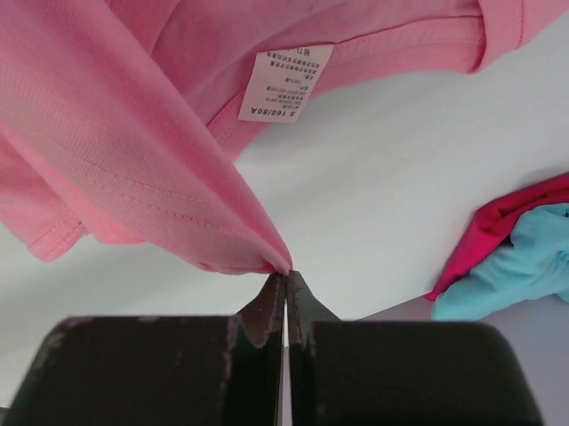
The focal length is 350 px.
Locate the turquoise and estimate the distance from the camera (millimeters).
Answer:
(524,257), 260 millimeters

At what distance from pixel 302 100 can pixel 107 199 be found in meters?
0.092

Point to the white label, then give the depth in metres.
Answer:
[284, 84], 0.147 metres

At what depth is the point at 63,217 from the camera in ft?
0.510

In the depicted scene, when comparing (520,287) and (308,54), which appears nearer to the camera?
(308,54)

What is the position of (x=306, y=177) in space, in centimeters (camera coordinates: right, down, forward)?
(1.0, -2.2, 20.2)

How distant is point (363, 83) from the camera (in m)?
0.165

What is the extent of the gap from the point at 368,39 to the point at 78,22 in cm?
10.4

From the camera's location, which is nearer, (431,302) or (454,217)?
(454,217)

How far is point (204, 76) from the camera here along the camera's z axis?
0.440 feet

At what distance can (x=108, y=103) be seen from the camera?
110 mm

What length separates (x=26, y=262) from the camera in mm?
202

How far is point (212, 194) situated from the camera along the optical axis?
12.8cm

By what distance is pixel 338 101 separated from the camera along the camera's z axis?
16.9 cm

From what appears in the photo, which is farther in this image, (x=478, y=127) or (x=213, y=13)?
(x=478, y=127)

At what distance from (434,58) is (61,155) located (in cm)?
15.7

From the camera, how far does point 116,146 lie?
4.44 inches

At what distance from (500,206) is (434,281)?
127mm

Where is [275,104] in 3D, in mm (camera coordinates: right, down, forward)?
(-6, -50, 154)
